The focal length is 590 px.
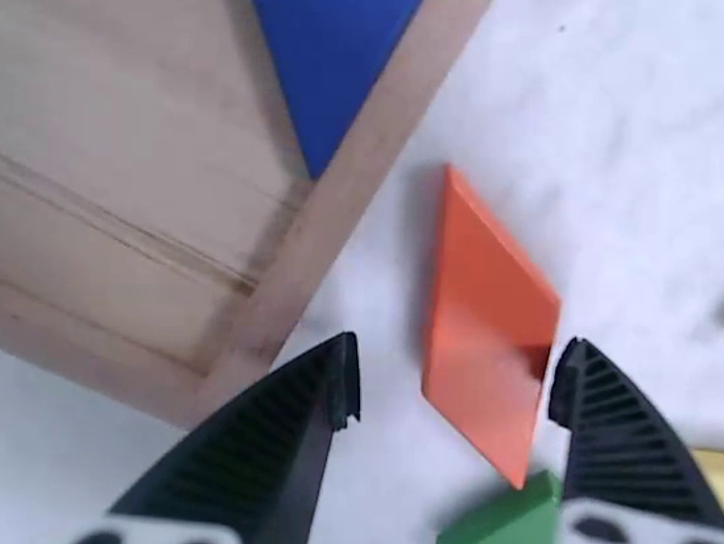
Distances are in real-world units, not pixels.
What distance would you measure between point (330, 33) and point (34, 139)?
58 mm

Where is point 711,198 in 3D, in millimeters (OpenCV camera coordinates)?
(64, -13, 105)

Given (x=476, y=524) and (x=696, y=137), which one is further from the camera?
(x=476, y=524)

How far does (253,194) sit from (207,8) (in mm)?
32

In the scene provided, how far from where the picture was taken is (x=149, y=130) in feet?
0.353

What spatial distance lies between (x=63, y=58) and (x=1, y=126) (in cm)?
1.8

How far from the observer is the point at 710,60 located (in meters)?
0.095

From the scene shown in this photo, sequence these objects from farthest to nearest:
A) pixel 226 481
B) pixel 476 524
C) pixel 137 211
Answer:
pixel 476 524, pixel 137 211, pixel 226 481

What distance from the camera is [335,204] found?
0.105 m

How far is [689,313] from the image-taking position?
0.116 m

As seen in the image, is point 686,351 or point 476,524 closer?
point 686,351

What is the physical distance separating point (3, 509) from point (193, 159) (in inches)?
4.42

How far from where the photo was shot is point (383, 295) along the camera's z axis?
120 millimetres

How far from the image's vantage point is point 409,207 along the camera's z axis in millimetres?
111

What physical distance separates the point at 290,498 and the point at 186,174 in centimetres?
5.9

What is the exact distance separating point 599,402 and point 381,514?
73 millimetres

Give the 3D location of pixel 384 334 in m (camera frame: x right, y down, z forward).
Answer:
(0.005, 0.013, 0.124)

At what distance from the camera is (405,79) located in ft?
0.312

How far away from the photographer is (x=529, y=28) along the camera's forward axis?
95 millimetres

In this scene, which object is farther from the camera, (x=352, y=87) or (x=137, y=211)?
(x=137, y=211)

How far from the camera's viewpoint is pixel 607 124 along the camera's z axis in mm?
101

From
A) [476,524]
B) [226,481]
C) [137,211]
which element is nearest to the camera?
[226,481]

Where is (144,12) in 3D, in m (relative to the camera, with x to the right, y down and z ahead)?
(-0.035, -0.042, 0.099)
